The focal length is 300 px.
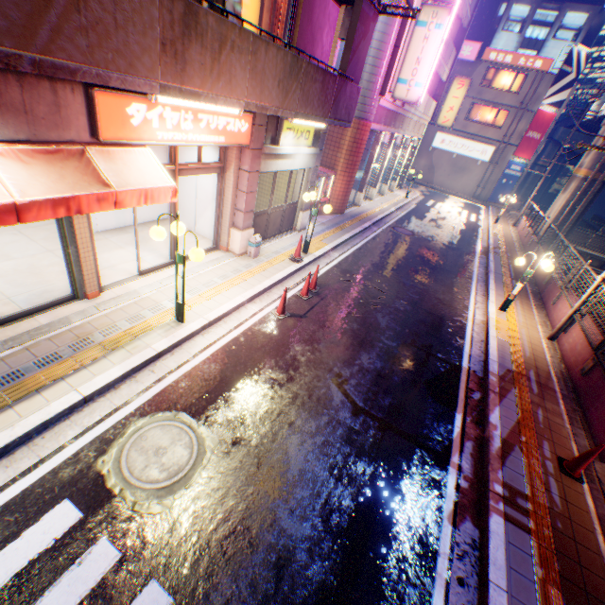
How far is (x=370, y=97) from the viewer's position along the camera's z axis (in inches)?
535

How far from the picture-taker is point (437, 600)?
3863 mm

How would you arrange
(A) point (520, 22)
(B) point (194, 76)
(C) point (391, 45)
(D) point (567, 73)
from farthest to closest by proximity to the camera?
(A) point (520, 22) → (D) point (567, 73) → (C) point (391, 45) → (B) point (194, 76)

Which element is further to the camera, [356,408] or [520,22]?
[520,22]

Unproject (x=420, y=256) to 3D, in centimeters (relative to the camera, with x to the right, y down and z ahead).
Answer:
(568, -221, 1459)

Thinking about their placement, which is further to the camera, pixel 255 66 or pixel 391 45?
pixel 391 45

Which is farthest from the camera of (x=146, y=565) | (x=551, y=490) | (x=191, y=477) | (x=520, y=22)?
(x=520, y=22)

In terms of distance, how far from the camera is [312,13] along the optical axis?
8508 millimetres

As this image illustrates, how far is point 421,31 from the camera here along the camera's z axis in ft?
42.4

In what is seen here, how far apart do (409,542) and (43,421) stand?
5.56 metres

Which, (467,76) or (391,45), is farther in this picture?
(467,76)

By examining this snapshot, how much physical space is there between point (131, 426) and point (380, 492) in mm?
4097

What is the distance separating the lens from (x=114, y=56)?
3.85m

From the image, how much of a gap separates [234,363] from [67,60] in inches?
203

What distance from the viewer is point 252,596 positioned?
3510mm

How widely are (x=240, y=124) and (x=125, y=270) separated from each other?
4763 millimetres

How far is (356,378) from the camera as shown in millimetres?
6824

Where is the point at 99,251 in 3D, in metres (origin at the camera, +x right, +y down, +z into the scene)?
(-5.58, -1.39, 8.32)

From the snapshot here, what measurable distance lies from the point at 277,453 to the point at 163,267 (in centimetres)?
587

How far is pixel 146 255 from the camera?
8695mm

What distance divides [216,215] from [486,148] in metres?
34.1

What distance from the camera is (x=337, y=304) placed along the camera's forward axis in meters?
9.23

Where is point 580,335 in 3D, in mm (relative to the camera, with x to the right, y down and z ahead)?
(8067, 945, 8766)
